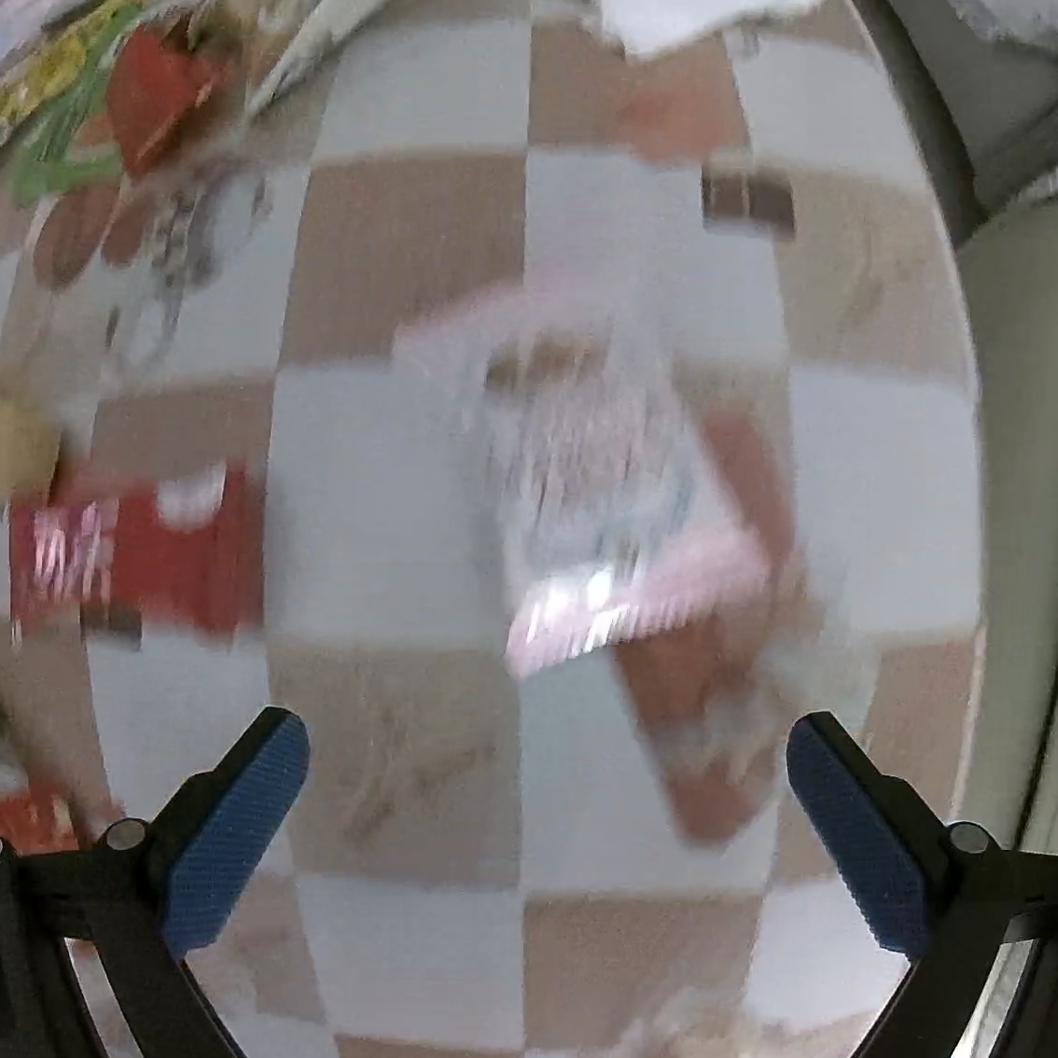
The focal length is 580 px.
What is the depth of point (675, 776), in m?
0.109
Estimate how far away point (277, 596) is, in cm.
10.7
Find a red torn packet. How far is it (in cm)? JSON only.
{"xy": [173, 551], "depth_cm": 10.6}
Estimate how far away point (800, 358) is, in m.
0.105
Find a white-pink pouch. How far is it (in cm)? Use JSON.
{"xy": [623, 530], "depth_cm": 10.8}
